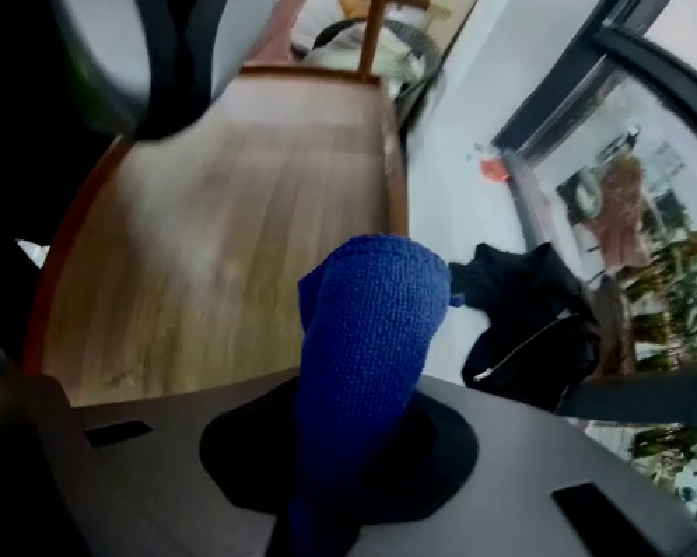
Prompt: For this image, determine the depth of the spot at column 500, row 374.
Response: around 36.7 centimetres

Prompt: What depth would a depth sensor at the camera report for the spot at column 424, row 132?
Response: around 77.6 centimetres

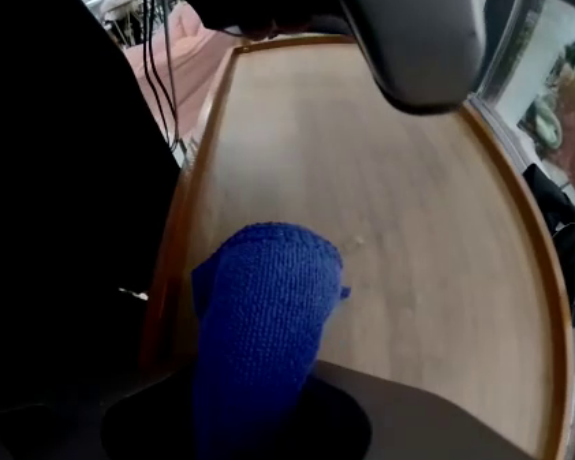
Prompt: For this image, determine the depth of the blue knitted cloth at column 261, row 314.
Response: around 6.1 centimetres

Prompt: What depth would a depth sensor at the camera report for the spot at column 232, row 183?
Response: around 16.2 centimetres

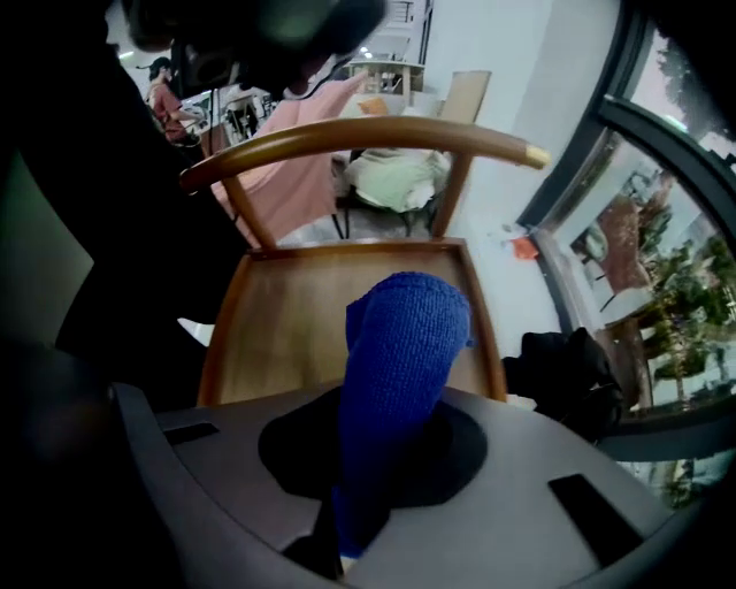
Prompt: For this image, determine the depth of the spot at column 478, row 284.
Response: around 16.9 centimetres

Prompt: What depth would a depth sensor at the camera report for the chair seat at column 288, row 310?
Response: around 17.8 centimetres

